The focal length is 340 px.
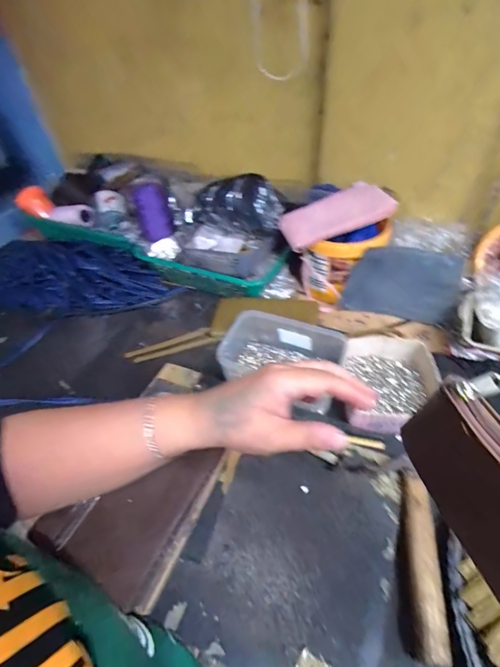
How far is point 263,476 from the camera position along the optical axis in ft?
1.491

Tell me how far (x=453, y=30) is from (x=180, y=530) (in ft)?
2.570

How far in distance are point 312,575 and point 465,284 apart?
1.952 ft

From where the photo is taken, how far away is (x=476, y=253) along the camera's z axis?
67.2cm

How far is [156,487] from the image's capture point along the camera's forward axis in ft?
1.212

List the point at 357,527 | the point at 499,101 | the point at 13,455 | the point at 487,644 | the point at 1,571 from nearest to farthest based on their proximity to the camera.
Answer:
the point at 1,571, the point at 13,455, the point at 487,644, the point at 357,527, the point at 499,101

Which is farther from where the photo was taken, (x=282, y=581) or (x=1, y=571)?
(x=282, y=581)

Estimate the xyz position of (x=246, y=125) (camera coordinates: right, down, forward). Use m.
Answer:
(-0.013, -0.670, 1.088)

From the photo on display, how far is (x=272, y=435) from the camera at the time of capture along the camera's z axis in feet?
0.750

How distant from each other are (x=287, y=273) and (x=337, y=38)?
394 millimetres

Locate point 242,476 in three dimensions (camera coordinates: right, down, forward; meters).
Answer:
(-0.010, 0.193, 0.457)

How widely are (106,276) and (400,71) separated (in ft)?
2.246

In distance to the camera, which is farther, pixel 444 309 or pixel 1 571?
pixel 444 309

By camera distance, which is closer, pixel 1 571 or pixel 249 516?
pixel 1 571

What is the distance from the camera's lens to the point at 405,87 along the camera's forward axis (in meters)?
0.584

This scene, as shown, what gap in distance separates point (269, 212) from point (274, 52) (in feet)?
1.148

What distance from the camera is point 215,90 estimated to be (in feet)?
3.042

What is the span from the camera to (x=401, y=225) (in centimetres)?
69.3

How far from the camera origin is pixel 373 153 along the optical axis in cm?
68.7

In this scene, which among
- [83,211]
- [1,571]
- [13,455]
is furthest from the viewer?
[83,211]

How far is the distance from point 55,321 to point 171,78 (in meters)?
0.638

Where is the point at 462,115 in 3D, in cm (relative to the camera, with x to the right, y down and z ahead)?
(37.3, -38.2, 59.2)

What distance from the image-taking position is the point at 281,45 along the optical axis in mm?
698
